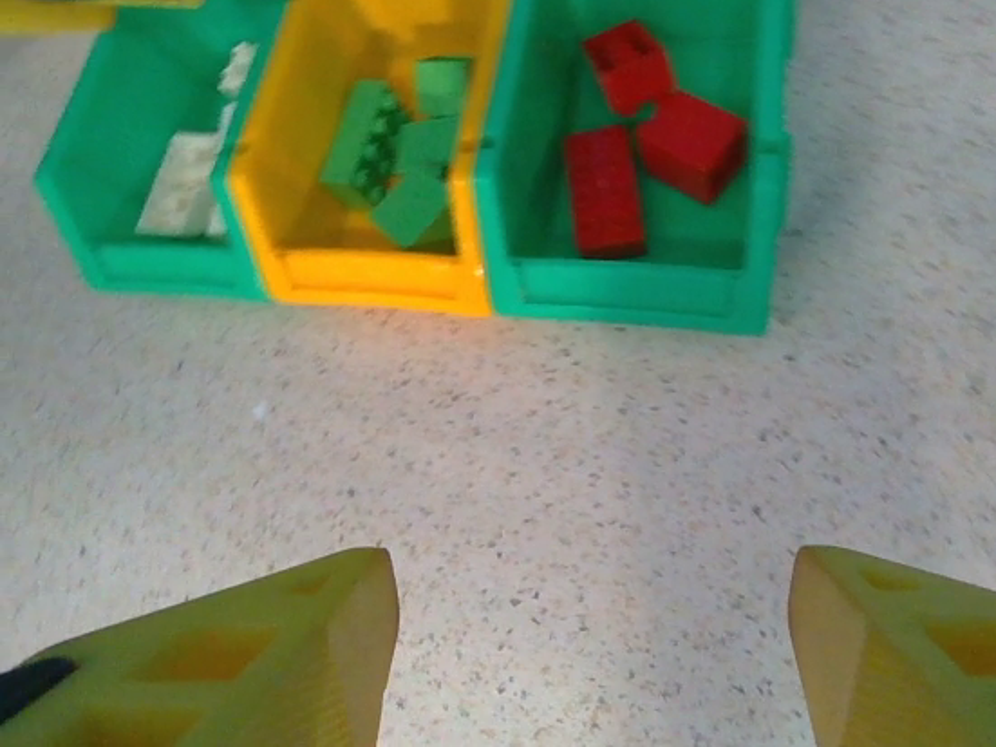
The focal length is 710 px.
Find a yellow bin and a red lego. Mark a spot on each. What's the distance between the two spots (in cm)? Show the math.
Yellow bin: pixel (380, 4), depth ≈ 38.5 cm
Red lego: pixel (601, 167), depth ≈ 33.8 cm
Gap in the image plane ≈ 15.5 cm
Depth gap = 38.5 − 33.8 = 4.7 cm
Straight-line distance = √(gap in the image plane² + depth gap²) = √(15.5² + 4.7²) = 16.2 cm
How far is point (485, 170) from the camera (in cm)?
28.4
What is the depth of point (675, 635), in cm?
28.5
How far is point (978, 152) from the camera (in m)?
0.323
